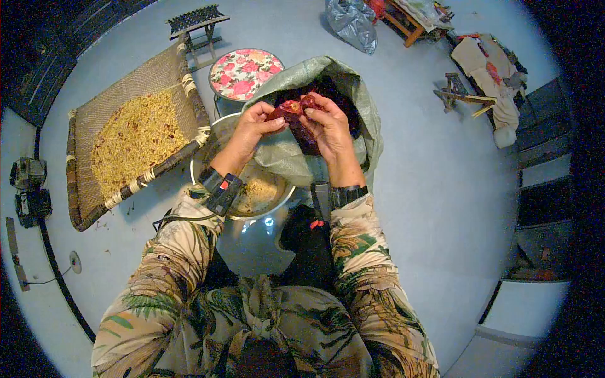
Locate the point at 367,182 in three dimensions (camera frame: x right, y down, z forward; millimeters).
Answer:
(341, -23, 803)

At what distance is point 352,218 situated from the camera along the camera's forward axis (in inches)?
12.74

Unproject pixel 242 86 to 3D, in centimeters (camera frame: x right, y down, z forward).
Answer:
(-16.5, -35.1, 59.6)

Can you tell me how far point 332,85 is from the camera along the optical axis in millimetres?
466

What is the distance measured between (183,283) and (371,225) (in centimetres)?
32.1

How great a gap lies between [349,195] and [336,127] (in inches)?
4.72

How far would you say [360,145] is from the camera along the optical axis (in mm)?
559

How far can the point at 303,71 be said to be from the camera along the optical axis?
0.412 metres

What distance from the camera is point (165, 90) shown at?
497mm

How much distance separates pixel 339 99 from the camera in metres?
0.499

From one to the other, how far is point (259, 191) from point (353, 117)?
48.6 centimetres

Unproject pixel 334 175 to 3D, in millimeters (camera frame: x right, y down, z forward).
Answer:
(80, -22, 340)

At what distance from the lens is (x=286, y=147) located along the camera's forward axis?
0.503 meters

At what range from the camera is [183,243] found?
0.885 ft

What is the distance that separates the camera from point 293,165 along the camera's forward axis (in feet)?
1.487

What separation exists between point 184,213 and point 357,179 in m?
0.302
